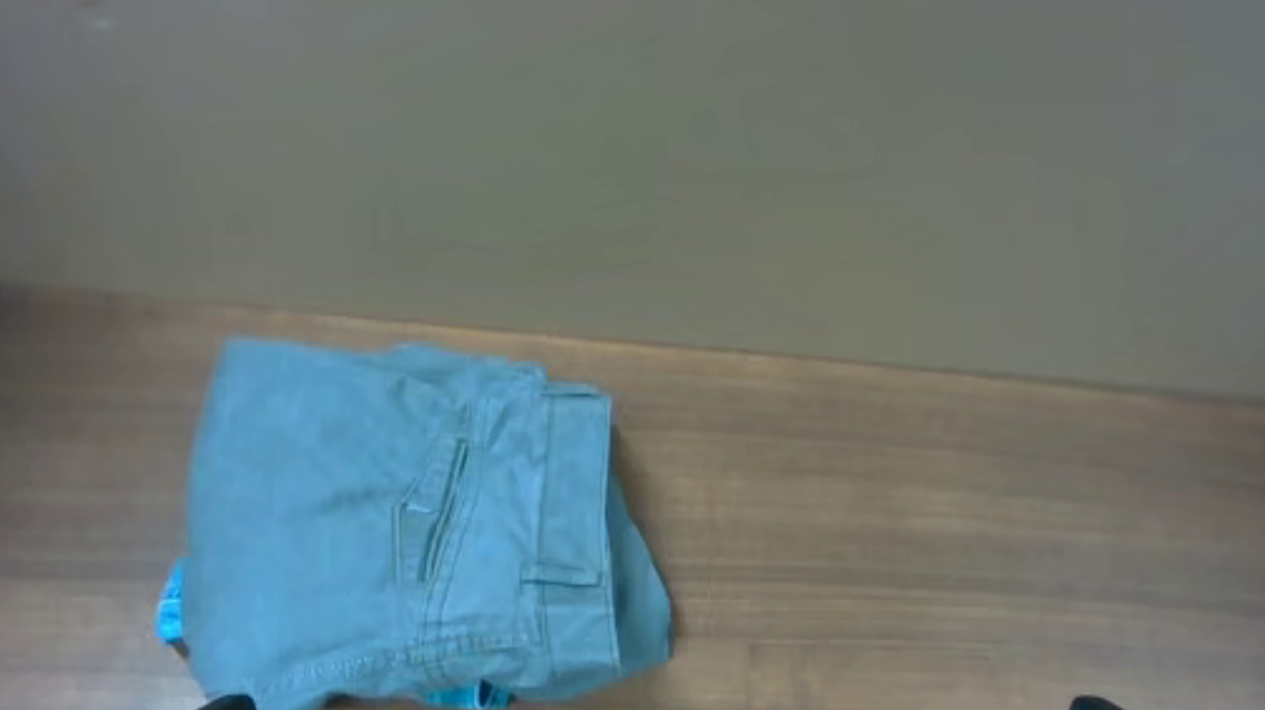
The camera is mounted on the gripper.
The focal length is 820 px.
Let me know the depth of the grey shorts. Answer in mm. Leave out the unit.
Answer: 463
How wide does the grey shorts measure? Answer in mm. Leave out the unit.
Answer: 249
